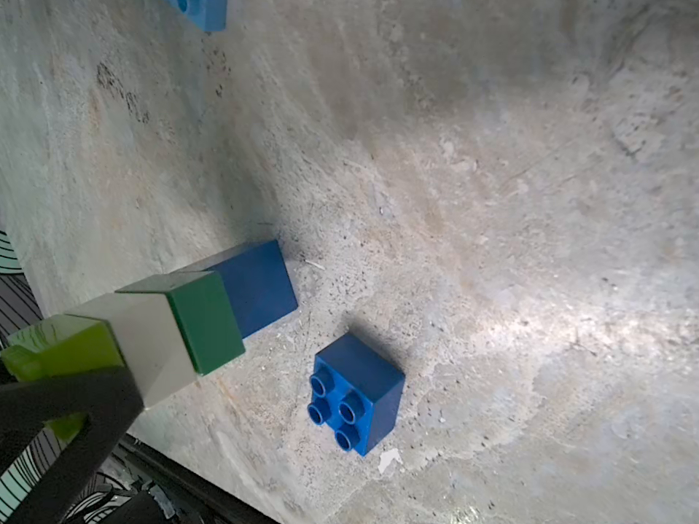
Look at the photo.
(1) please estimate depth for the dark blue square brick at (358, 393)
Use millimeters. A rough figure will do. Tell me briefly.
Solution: 182mm from the camera.
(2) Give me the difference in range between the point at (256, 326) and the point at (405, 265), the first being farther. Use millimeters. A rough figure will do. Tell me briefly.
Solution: The gap is 40mm.
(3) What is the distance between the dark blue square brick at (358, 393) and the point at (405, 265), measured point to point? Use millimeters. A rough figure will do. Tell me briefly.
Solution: Close to 49mm.
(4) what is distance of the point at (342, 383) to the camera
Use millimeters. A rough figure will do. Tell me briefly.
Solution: Around 187mm.
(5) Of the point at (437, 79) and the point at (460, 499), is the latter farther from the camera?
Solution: yep
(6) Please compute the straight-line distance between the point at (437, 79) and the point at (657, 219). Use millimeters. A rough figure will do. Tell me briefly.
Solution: I get 66mm.
